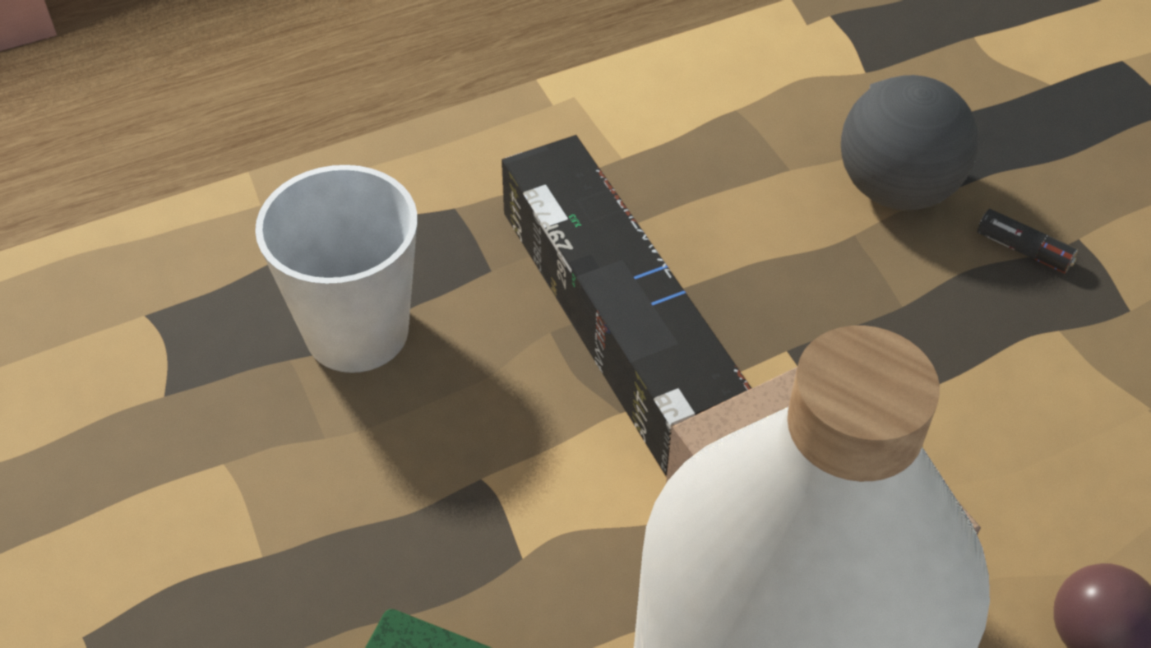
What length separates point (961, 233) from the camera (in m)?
0.74

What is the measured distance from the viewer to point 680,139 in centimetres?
78.5

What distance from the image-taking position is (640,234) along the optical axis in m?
0.68

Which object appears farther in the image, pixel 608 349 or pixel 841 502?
pixel 608 349

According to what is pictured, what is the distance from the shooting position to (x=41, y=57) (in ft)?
6.08

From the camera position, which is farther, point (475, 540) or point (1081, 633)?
point (475, 540)

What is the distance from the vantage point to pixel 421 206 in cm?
75.0

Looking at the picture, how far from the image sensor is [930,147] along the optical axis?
69.9 centimetres

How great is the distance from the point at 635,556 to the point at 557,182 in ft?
0.65

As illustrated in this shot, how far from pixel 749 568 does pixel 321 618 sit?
1.063ft

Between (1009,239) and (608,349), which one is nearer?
(608,349)

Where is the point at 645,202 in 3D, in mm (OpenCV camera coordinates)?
(38, -66, 753)

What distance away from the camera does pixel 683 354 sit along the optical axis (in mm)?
635

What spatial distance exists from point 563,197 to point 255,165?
43.78 inches

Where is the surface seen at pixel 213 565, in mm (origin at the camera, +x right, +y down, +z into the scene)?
(-160, 107, 613)

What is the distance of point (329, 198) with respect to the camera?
0.66 meters

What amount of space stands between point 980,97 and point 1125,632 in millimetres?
360
